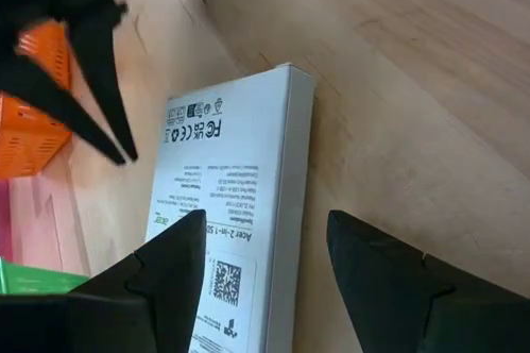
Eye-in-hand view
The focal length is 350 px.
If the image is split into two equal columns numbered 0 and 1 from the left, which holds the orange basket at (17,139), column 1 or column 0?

Column 0.

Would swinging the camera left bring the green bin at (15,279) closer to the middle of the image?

Yes.

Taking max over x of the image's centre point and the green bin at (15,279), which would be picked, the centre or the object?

The centre.

